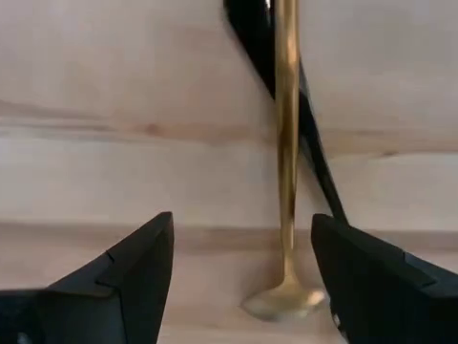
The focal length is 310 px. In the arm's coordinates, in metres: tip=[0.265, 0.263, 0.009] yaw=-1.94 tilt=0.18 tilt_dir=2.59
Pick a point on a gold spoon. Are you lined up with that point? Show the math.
Gold spoon: at (286, 172)
Going straight down, the gripper lands at: (249, 198)
Gap right in the image ~ 0.013 m
Gap up in the image ~ 0.013 m
Image right, in the arm's axes = (cos(yaw), sin(yaw)) = (cos(-1.94), sin(-1.94)) = (-0.361, -0.933)
Image up, in the arm's axes = (-sin(yaw), cos(yaw)) = (0.933, -0.361)
Move = gap right * image right + gap up * image up = 0.013 * (-0.361, -0.933) + 0.013 * (0.933, -0.361) = (0.007, -0.017) m
Goal = tip + move = (0.265, 0.263) + (0.007, -0.017) = (0.272, 0.246) m
Distance to move = sqrt(0.007**2 + (-0.017)**2) = 0.018 m
Lined up (within 0.02 m)? 0.018 < 0.02, so yes
